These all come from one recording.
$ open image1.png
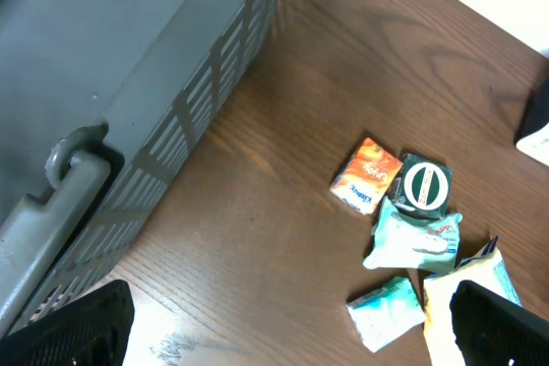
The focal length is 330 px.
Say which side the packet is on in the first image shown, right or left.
Right
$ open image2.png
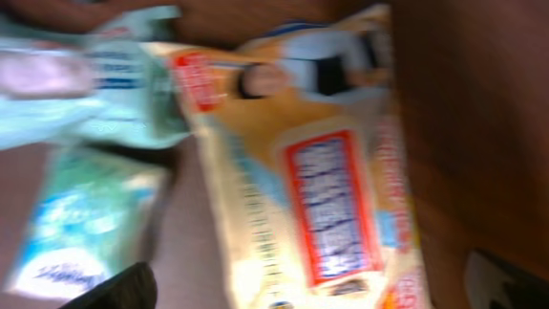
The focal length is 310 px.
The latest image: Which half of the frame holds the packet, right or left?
Left
